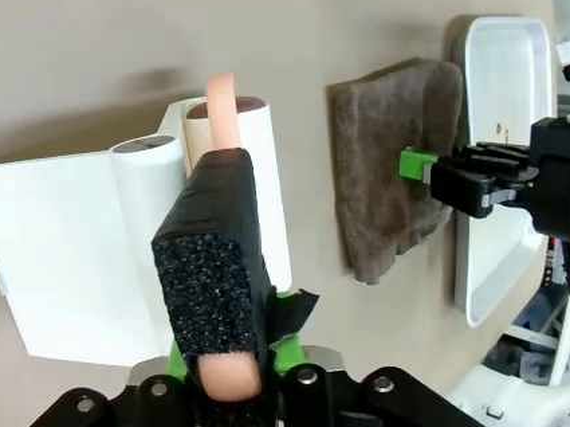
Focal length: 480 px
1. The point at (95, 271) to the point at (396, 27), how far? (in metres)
0.33 metres
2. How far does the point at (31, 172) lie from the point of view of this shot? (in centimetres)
18 centimetres
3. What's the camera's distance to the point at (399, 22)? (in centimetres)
39 centimetres
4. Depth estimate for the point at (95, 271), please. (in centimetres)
19 centimetres
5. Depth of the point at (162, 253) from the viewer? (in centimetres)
10 centimetres
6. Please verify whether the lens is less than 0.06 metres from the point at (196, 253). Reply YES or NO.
NO
